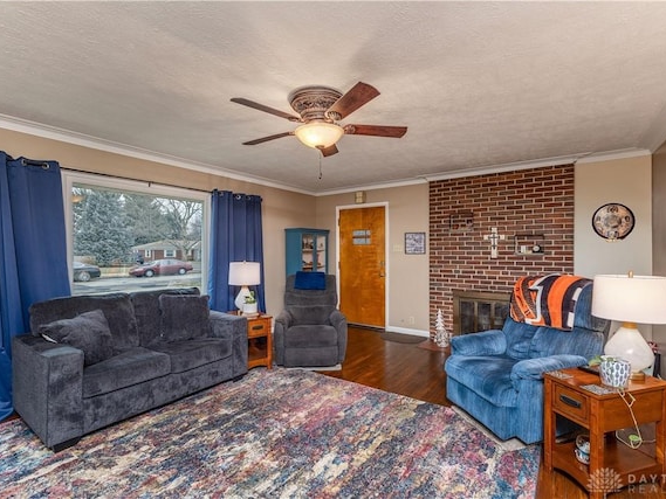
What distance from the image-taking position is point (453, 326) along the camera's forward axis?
191 inches

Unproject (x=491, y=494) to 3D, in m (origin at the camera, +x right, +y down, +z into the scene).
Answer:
(0.82, 1.28, 1.81)

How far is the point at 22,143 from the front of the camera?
3018mm

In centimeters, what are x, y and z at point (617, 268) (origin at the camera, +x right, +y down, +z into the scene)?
(313, 21, 378)

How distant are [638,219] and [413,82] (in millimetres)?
3184

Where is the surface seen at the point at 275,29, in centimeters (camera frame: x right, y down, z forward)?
(-27, -106, 170)

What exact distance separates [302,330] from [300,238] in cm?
196

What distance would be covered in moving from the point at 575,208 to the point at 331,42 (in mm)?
3626

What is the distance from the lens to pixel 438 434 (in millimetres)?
2415

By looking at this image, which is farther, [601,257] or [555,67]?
[601,257]

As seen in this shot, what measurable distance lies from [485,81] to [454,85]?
182 mm

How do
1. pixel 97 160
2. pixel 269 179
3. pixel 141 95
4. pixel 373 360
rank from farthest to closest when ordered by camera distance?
pixel 269 179 > pixel 373 360 > pixel 97 160 > pixel 141 95

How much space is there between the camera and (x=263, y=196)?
5.24 meters

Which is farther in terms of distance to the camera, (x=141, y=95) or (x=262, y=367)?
(x=262, y=367)

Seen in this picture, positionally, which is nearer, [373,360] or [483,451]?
[483,451]

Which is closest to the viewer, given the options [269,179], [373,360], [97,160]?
[97,160]

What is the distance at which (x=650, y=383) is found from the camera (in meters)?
1.84

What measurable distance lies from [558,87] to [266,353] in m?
3.54

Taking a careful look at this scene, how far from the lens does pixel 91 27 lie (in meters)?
1.70

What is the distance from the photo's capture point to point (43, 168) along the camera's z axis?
10.0ft

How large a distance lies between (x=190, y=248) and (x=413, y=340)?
3.23m

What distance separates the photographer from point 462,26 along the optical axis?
1.65 metres

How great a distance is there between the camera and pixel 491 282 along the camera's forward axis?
4563mm
